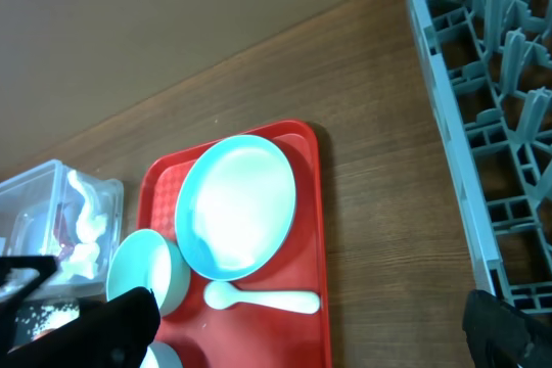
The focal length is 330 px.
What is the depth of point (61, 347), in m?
0.061
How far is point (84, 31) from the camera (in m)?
0.451
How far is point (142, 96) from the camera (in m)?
0.592
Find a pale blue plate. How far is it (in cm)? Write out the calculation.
Pixel: (235, 208)
Endpoints: (207, 278), (263, 138)
Size in pixels = √((263 - 207)² + (278 - 138)²) = 151 px
Actual size ≈ 18.5 cm
Distance from the camera = focal length × actual size / size in pixels = 330 × 18.5 / 151 = 40.4 cm
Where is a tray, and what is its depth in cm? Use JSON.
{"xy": [248, 335], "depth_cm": 37.2}
